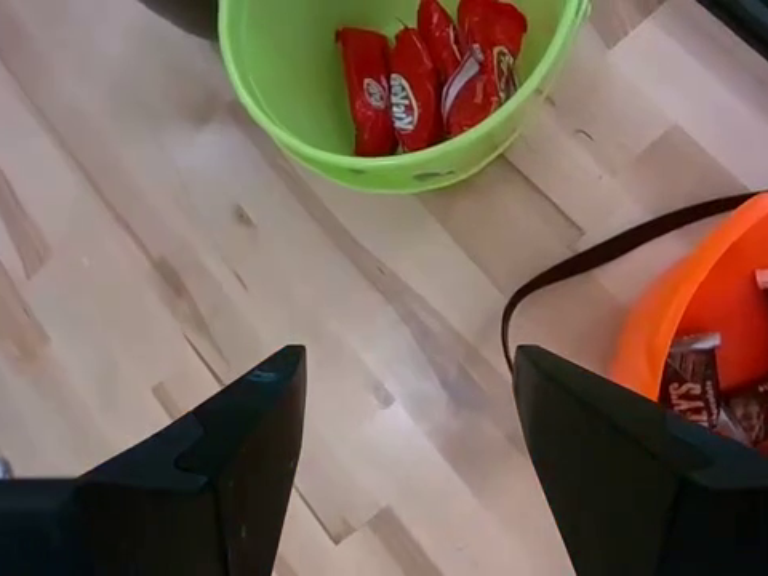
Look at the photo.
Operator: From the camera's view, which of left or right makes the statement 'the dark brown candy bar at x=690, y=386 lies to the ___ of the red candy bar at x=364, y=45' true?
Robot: right
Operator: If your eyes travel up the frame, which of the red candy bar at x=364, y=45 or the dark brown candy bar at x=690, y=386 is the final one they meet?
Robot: the red candy bar
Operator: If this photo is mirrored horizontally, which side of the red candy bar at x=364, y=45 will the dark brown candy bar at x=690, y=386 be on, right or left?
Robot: left
